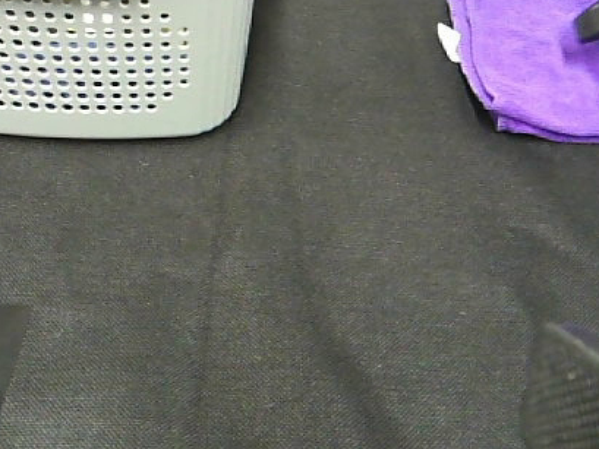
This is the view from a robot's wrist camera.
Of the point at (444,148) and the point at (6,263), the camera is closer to the point at (6,263).
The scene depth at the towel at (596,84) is 51.1cm.
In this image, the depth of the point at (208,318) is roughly 37.8cm.
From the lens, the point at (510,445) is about 35.6cm away.
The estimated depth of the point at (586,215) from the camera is 44.8cm.
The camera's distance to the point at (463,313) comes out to 39.7cm.
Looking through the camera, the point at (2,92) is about 40.9cm away.
